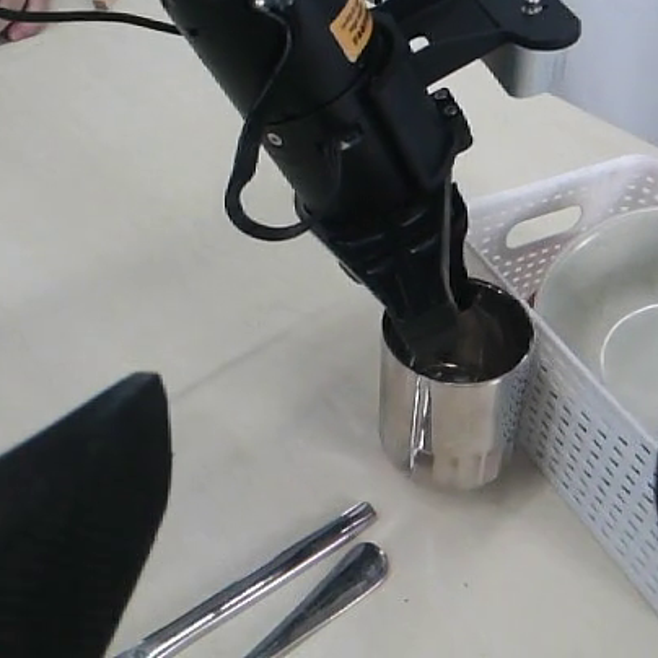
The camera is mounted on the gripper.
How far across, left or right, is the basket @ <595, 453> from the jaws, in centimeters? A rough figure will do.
right by 9
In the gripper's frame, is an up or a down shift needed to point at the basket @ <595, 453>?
down
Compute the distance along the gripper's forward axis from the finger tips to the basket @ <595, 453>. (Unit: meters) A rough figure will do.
0.19
